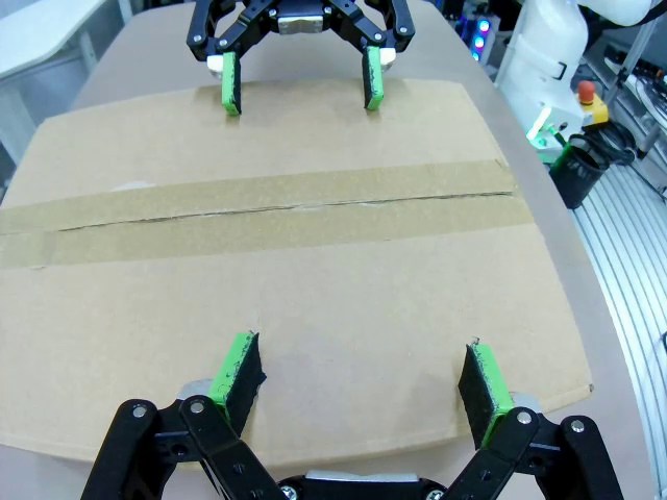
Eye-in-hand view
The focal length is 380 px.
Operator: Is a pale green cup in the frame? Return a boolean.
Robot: False
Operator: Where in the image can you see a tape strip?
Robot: (262, 223)
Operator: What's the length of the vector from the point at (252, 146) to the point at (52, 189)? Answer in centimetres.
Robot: 14.0
